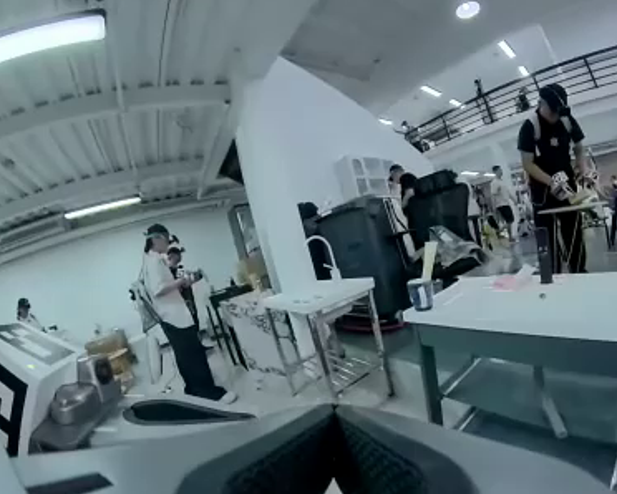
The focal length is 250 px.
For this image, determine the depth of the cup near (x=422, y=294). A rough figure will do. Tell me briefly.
The depth is 0.7 m.

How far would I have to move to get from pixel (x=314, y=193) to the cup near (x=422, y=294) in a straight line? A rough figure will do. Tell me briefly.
Close to 2.6 m.

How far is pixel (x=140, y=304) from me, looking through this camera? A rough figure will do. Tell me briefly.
I'd say 1.9 m.

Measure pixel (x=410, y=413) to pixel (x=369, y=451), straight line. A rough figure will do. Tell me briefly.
Looks like 1.5 m.

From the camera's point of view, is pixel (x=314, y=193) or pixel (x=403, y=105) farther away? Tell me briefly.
Pixel (x=403, y=105).

